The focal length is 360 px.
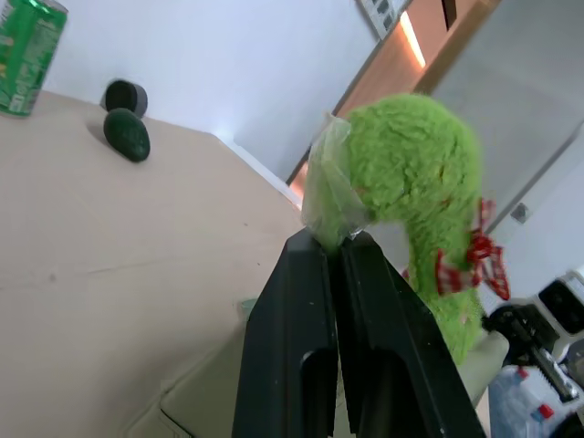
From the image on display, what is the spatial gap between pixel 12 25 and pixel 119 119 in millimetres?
148

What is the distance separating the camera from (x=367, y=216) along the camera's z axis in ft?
0.27

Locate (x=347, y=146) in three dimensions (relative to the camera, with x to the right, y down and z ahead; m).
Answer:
(0.013, -0.018, 0.085)

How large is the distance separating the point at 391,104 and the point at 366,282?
0.05m

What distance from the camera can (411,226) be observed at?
10.3cm

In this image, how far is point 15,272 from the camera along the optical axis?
0.25 meters

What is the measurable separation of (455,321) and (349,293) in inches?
2.81

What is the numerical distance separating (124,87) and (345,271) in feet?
2.06

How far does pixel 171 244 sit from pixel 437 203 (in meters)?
0.34

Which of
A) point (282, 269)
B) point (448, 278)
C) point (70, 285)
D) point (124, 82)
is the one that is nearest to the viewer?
point (282, 269)

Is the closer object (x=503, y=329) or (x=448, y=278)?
(x=448, y=278)

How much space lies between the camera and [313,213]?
0.08 metres

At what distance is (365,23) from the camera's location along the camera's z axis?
1.09m

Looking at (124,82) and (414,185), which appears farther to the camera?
(124,82)

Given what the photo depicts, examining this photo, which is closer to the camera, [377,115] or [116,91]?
[377,115]

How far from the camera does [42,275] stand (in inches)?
10.38

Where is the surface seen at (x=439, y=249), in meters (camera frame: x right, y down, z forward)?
(0.043, 0.008, 0.104)

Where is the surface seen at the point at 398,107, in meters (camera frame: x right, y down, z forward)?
(0.026, -0.028, 0.088)

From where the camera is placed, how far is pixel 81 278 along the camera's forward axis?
0.927 ft

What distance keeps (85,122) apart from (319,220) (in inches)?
22.13

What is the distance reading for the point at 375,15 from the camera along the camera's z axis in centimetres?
105.7

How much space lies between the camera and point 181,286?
1.124ft

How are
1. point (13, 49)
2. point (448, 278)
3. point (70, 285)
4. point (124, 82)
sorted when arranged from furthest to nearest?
1. point (124, 82)
2. point (13, 49)
3. point (70, 285)
4. point (448, 278)
